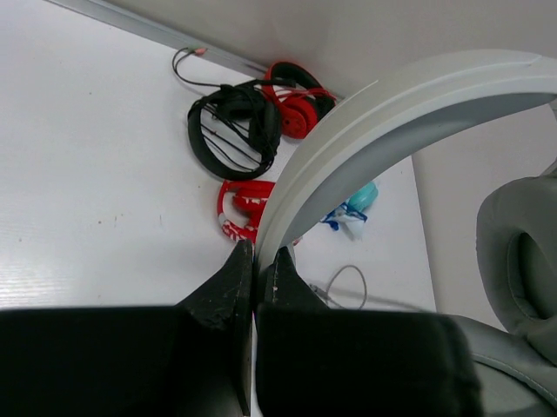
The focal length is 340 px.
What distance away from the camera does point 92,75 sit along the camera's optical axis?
50.8 centimetres

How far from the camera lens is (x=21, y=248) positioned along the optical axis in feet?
1.344

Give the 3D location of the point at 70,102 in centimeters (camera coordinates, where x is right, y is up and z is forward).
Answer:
(-29.6, 15.6, 48.0)

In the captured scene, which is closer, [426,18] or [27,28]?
[27,28]

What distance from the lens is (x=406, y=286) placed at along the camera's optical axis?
0.847 m

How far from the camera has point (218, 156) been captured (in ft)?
1.984

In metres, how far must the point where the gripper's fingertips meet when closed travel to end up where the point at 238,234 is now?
0.392

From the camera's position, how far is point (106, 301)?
0.452 metres

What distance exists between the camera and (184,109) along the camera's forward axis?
0.587 m

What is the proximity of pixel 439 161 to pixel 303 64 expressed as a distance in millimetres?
485

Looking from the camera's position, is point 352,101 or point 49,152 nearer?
point 352,101

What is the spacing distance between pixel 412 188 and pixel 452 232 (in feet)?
0.527

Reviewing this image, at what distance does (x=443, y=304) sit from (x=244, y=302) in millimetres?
950

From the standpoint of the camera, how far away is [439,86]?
0.313 ft

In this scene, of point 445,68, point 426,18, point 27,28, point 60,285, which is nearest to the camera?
point 445,68

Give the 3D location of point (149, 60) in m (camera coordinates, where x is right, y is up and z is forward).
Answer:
(-0.217, 0.254, 0.569)

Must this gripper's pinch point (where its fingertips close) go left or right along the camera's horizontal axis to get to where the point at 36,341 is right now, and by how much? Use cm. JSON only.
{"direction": "left", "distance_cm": 1.6}

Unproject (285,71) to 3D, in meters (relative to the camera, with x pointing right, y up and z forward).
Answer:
(0.015, 0.294, 0.716)

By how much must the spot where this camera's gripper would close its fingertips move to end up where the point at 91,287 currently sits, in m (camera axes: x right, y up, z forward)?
(-0.239, -0.084, 0.296)

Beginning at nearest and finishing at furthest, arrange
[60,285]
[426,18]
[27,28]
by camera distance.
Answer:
[60,285] < [27,28] < [426,18]

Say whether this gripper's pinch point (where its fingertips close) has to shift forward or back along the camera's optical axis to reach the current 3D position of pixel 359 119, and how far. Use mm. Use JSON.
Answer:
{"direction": "back", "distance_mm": 48}

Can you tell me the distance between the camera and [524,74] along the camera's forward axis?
92mm

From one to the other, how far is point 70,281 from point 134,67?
347 millimetres

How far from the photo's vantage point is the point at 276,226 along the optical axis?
0.370ft

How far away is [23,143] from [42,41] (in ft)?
0.521

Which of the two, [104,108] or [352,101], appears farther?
[104,108]

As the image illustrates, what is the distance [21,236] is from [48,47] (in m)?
0.273
